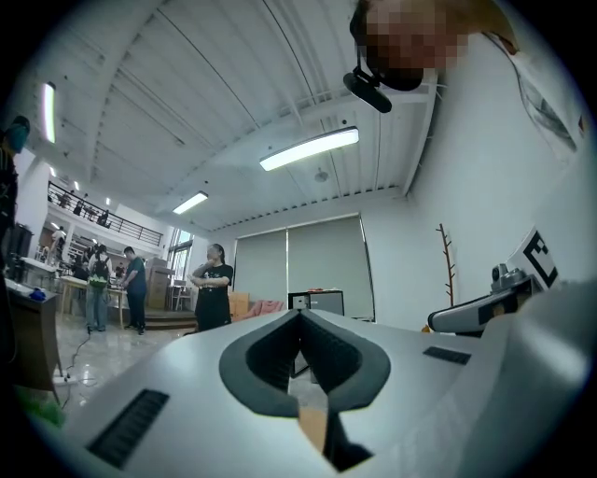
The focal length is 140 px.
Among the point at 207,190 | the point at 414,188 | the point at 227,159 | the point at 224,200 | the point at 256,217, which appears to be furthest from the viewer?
the point at 256,217

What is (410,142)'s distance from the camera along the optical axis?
1493mm

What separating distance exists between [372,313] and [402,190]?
98.44 inches

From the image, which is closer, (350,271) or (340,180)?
(340,180)

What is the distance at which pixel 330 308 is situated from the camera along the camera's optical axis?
56.66 inches

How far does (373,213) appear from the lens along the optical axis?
2694mm

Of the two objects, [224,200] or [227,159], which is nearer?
[227,159]

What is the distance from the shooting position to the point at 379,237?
8.391ft

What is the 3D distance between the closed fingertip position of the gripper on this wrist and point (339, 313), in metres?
1.57

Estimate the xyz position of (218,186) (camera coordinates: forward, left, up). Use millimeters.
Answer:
(2400, 1507, 1046)

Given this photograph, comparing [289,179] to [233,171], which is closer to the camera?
[233,171]

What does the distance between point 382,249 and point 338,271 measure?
0.99 m

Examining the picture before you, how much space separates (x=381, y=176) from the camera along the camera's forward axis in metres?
2.27

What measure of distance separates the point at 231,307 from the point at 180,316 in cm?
155.4

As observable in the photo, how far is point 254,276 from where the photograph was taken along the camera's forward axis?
3.55 metres

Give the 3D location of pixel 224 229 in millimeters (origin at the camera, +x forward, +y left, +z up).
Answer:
(4168, 2316, 371)

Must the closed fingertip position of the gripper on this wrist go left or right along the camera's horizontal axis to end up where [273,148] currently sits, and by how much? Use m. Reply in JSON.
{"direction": "left", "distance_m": 0.345}

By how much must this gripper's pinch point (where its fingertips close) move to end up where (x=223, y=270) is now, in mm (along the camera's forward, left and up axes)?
(1331, 828, -271)

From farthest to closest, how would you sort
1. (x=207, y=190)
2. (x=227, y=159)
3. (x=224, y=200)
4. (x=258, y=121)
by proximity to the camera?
(x=224, y=200)
(x=207, y=190)
(x=227, y=159)
(x=258, y=121)

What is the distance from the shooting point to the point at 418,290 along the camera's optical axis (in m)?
2.00

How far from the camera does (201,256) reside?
164.87 inches

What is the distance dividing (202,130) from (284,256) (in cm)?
287.0

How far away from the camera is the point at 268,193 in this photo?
2747mm

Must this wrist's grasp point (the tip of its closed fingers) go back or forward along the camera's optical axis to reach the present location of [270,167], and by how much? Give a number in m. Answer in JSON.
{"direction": "forward", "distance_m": 1.545}

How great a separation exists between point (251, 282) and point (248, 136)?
10.540ft

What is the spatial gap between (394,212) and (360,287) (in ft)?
5.43

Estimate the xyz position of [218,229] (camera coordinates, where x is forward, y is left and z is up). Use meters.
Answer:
(4.226, 2.555, 0.380)
